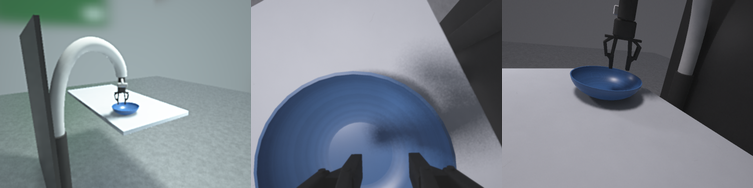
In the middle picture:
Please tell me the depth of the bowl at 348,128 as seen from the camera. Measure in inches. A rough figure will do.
around 8 in

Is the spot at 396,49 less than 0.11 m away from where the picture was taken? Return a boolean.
false

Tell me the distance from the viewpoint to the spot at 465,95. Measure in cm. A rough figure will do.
around 20 cm

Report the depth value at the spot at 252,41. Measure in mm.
around 205 mm

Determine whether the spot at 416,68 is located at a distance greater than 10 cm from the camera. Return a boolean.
true

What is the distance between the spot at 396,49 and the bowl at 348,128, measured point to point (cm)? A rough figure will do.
around 11 cm

